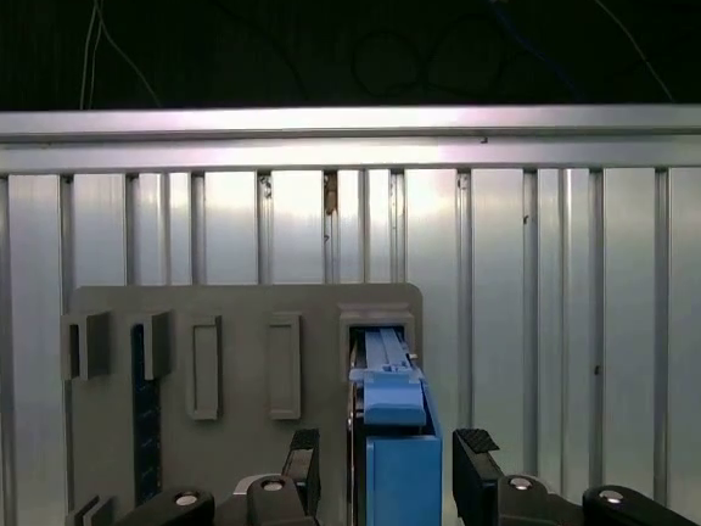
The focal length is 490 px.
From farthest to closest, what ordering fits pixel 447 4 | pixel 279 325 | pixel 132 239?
pixel 447 4, pixel 132 239, pixel 279 325

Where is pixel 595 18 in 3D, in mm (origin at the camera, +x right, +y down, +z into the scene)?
(572, -570, 1107)

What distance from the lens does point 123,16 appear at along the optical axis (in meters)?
1.13

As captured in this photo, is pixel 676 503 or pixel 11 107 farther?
pixel 11 107

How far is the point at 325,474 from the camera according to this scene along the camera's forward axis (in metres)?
0.28

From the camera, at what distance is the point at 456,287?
291 millimetres

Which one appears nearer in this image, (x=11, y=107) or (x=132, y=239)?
(x=132, y=239)

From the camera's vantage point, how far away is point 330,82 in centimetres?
112.8

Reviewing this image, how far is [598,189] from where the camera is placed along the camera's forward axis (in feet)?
0.95

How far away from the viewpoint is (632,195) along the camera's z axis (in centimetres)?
28.8

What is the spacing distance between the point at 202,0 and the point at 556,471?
121.2 centimetres

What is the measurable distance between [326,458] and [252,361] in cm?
7.2

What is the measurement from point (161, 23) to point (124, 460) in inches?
44.34

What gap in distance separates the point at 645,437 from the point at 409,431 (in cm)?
23.3

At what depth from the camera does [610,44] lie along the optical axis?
3.638 ft

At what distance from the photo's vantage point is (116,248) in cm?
29.2

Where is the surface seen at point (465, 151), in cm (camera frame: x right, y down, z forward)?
(6.9, -6.7, 28.9)

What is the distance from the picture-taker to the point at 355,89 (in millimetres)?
1128

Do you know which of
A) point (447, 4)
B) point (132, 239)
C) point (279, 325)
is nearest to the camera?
point (279, 325)

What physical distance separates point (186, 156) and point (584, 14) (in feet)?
3.81

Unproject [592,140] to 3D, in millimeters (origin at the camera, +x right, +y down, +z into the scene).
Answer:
(145, -74, 287)

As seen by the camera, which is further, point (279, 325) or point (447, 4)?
point (447, 4)

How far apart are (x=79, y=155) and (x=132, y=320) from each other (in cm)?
11.1
